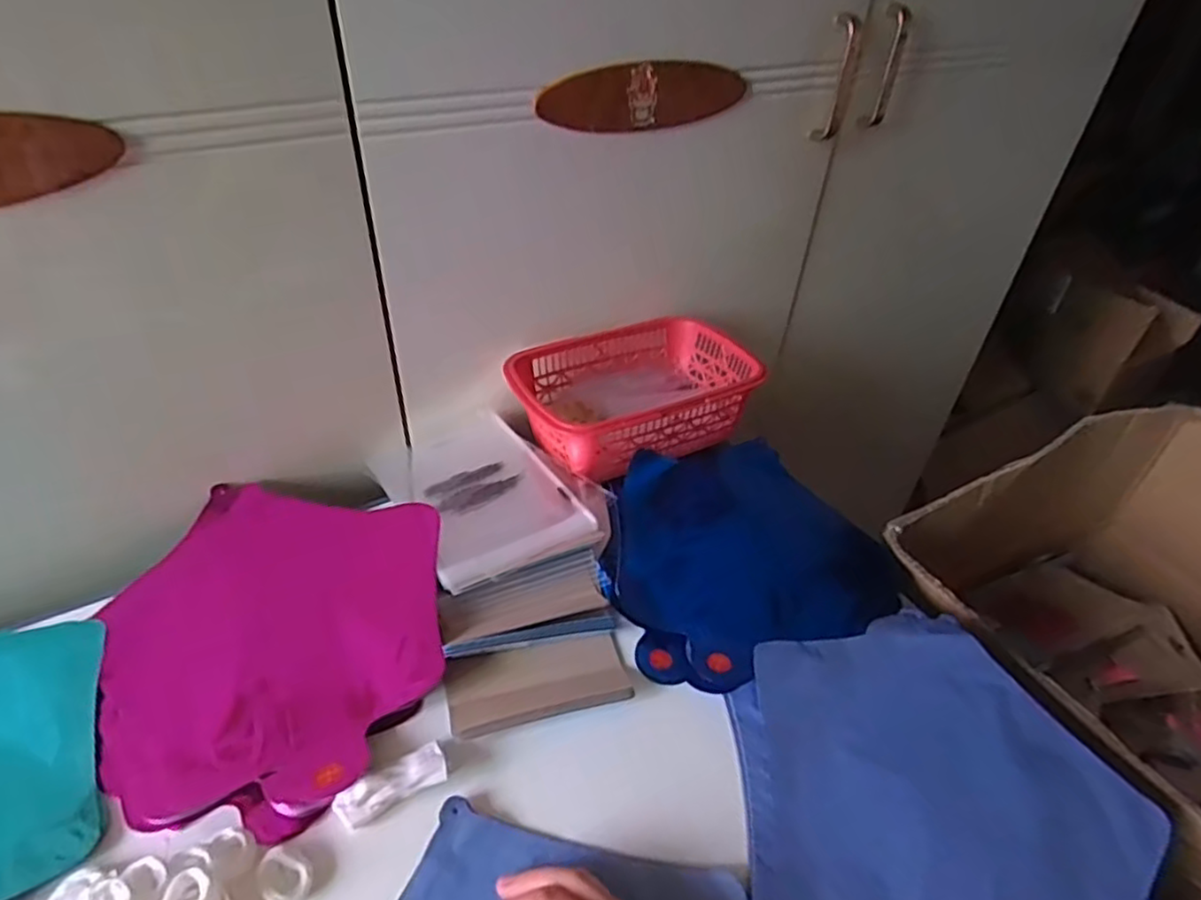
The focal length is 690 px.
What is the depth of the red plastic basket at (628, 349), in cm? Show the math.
Opposite edges: (531, 432), (756, 358)
True span: about 21.8 cm
Span in pixels = sqrt((756 - 531)^2 + (432 - 358)^2) = 237 px
Distance from the camera = focal length * true span / span in pixels = 690 * 21.8 / 237 = 63.5 cm
